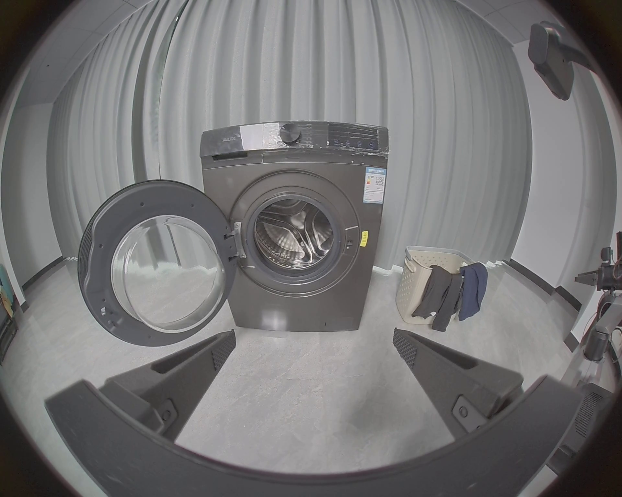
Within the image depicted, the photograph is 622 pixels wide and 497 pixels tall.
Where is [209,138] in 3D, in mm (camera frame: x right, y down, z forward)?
(-319, -345, 418)

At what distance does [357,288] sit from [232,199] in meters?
0.556

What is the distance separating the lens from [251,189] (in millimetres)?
499

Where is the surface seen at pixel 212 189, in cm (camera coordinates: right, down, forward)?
(-32.6, -19.1, 48.8)

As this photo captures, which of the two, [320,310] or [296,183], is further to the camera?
[320,310]

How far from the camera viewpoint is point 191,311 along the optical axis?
0.430 metres

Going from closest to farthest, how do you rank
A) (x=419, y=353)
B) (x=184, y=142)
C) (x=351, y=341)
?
(x=419, y=353) → (x=351, y=341) → (x=184, y=142)

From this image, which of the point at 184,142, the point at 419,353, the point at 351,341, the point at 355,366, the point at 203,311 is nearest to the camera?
the point at 419,353

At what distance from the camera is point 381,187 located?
19.11 inches

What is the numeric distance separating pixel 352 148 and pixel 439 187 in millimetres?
1046

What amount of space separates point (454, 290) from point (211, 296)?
3.145 ft

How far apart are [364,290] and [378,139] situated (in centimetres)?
53.7

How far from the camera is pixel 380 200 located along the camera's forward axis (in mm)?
501

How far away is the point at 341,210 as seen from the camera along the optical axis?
20.68 inches

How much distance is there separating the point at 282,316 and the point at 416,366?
695 mm

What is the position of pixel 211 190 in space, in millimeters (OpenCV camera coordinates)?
(-328, -189, 489)

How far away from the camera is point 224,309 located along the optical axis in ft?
2.790

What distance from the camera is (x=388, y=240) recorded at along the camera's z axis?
118.3cm

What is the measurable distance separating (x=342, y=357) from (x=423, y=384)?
2.281 ft

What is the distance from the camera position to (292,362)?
1.988ft

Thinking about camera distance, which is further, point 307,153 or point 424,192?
point 424,192

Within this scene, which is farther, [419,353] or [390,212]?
[390,212]

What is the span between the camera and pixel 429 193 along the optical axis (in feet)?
3.558
